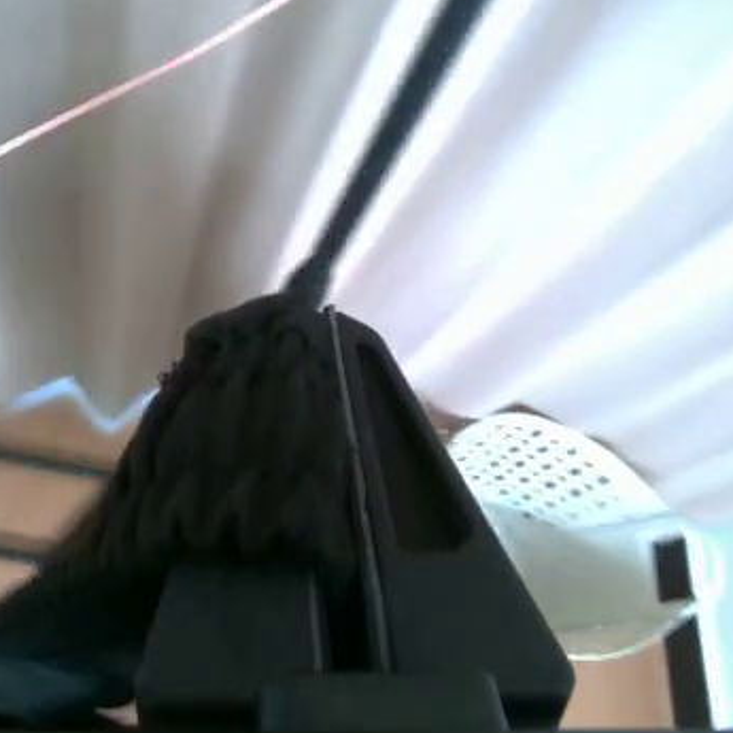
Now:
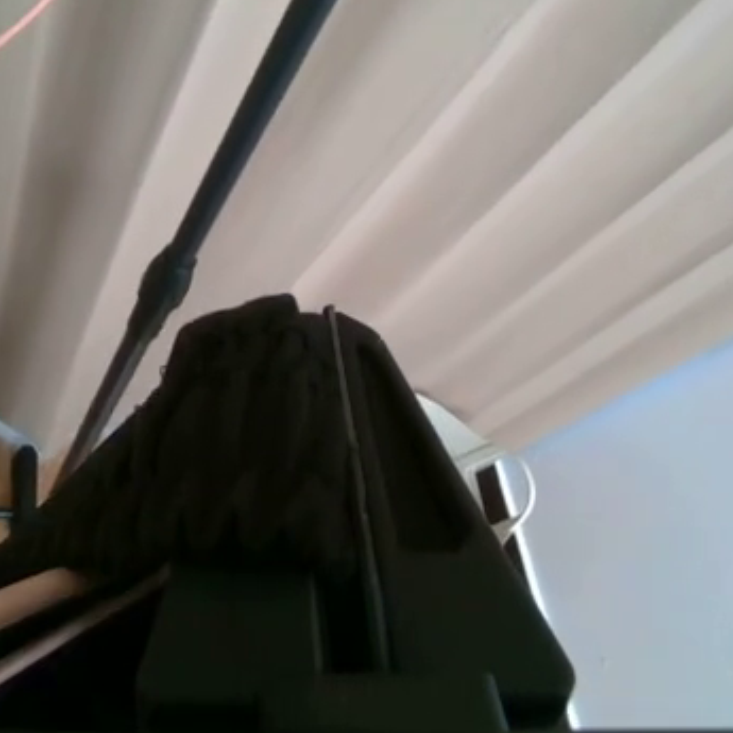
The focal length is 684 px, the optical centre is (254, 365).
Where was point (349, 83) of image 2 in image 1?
[534, 107]
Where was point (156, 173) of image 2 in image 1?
[323, 185]
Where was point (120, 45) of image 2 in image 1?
[299, 62]
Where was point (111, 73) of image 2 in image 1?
[290, 88]
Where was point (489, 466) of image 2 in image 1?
[676, 540]
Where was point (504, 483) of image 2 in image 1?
[692, 562]
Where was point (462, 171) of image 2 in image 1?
[663, 207]
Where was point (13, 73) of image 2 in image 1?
[204, 84]
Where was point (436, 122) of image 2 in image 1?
[634, 152]
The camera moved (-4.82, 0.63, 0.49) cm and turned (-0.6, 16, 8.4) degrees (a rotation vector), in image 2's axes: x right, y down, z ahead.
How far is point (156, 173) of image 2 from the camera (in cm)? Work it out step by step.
In image 1: (323, 185)
Lens distortion: small
Without the rotation = (323, 185) rotated by (0.6, -16, -8.4) degrees = (103, 180)
Shift in x = 103 − 156 = -53 px
Pixels from centre = 103 − 254 = -151 px
Depth = (focal length × move right − pixels from centre × move ahead) / shift = (684 × (-4.82) − (-151) × 0.49) / (-53) = (-3296.88 − (-73.99)) / (-53) = -3222.89 / (-53) = 60.8 cm
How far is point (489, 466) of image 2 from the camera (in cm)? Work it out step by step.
In image 1: (676, 540)
Lens distortion: small
Without the rotation = (676, 540) rotated by (0.6, -16, -8.4) degrees = (463, 469)
Shift in x = 463 − 489 = -26 px
Pixels from centre = 463 − 254 = 209 px
Depth = (focal length × move right − pixels from centre × move ahead) / shift = (684 × (-4.82) − 209 × 0.49) / (-26) = (-3296.88 − 102.41) / (-26) = -3399.29 / (-26) = 130.7 cm
